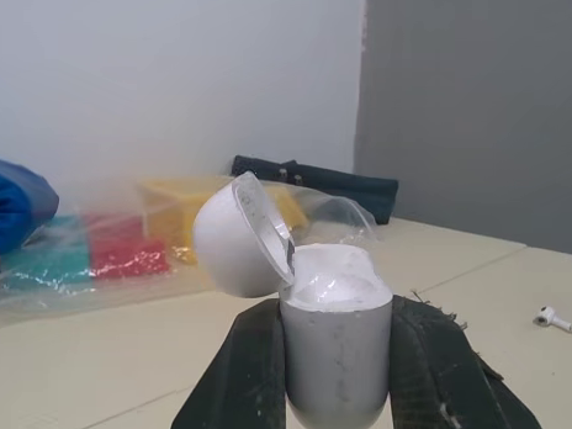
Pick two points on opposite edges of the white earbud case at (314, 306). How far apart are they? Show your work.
Physical size ≈ 4.9 cm
Edge pixels: (234, 180), (380, 410)
Size in the image = sqrt((380 - 234)^2 + (410 - 180)^2) = 272 px
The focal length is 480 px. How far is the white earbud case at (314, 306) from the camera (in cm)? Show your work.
Depth = focal length * physical size / size in the image = 480 * 4.9 / 272 = 8.6 cm
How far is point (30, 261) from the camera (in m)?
0.417
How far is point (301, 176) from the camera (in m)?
0.721
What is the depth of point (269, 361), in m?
0.073
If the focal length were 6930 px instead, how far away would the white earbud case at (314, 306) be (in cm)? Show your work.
Depth = focal length * physical size / size in the image = 6930 * 4.9 / 272 = 124.8 cm
